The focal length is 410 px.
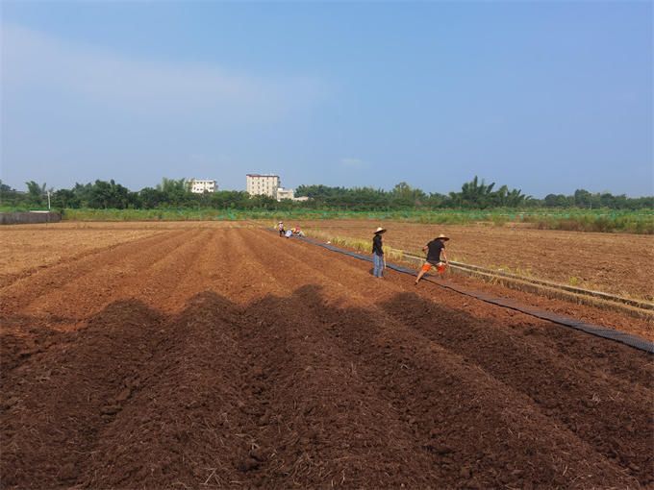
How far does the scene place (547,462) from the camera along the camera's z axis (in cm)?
317

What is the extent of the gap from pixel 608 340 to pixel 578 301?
8.52 ft

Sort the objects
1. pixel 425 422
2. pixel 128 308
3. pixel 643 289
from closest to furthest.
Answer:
1. pixel 425 422
2. pixel 128 308
3. pixel 643 289

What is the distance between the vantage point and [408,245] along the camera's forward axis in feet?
74.0

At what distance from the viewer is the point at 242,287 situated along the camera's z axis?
10047 millimetres

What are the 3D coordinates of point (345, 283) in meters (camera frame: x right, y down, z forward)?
(0.49, 1.02, 10.66)

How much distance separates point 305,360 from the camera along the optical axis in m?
5.03

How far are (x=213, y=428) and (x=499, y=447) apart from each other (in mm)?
2506

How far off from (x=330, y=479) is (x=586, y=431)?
96.9 inches

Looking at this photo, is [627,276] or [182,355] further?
[627,276]

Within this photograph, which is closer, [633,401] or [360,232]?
[633,401]

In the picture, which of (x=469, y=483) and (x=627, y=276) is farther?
(x=627, y=276)

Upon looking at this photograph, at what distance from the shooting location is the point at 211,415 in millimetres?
3873

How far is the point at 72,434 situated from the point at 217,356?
186 centimetres

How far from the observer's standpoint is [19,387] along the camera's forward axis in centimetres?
455

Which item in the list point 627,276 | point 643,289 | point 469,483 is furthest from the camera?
point 627,276

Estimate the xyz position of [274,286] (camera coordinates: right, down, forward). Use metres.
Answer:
(-1.24, 0.99, 9.63)

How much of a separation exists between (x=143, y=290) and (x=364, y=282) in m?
5.23

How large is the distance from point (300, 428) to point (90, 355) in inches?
132

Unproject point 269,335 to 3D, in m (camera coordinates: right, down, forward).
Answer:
(-0.90, 1.42, 6.38)

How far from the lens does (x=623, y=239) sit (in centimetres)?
2500

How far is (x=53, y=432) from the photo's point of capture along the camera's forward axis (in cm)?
371

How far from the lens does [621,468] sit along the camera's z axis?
3301mm
